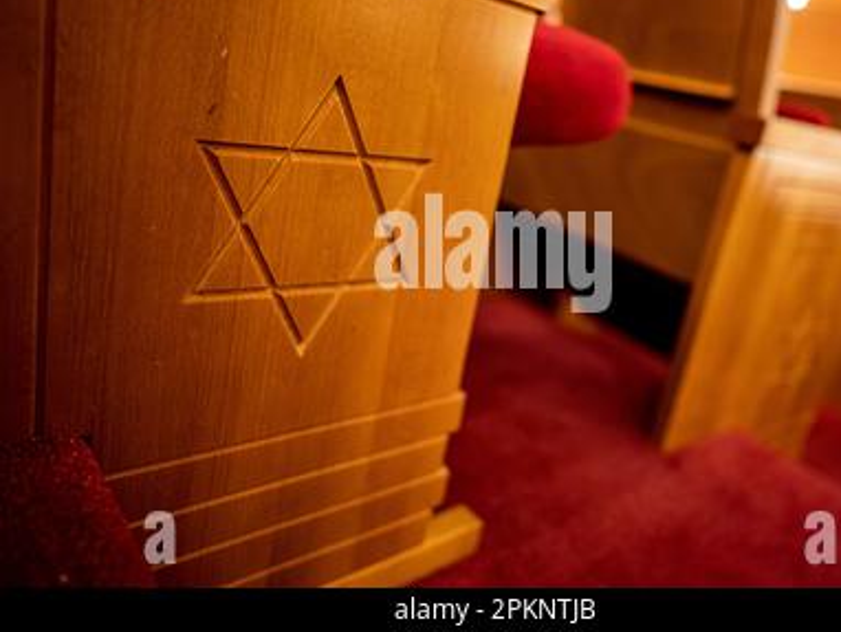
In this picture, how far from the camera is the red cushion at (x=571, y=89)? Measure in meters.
Looks like 0.702 m.
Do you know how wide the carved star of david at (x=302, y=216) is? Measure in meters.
It's about 0.140 m across.
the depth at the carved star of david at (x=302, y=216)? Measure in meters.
Approximately 0.527 m.
